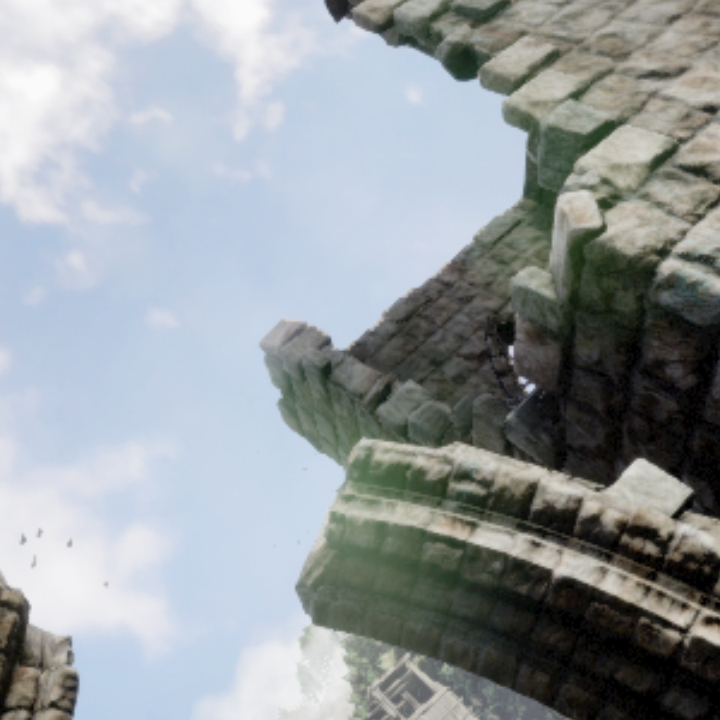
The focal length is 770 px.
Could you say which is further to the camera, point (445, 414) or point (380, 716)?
point (380, 716)

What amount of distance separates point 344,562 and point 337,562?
3cm

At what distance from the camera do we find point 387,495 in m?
3.84

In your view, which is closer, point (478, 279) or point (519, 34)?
point (519, 34)

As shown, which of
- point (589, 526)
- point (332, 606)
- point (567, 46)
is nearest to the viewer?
point (589, 526)

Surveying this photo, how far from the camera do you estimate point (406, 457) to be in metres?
3.81

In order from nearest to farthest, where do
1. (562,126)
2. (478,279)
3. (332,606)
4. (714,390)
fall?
(332,606) → (714,390) → (562,126) → (478,279)

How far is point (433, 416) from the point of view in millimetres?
8252

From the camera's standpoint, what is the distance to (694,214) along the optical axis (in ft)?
16.1

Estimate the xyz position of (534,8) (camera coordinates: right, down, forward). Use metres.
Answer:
(1.50, -3.08, 6.66)

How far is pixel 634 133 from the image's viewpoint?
5.36 m

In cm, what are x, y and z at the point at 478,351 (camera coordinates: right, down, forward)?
(157, -22, 1150)

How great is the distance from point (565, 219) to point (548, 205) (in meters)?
8.57

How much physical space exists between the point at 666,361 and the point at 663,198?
988 millimetres

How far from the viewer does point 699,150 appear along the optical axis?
5268 mm

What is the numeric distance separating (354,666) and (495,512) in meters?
55.9

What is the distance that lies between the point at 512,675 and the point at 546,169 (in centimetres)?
342

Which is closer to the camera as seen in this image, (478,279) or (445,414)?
(445,414)

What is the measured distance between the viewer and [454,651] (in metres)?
3.81

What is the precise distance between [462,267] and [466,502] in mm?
9064

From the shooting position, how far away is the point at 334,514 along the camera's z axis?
3762 millimetres

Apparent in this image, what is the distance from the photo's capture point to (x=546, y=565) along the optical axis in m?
3.56

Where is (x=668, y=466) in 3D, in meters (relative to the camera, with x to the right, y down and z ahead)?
(1.98, 0.63, 5.86)
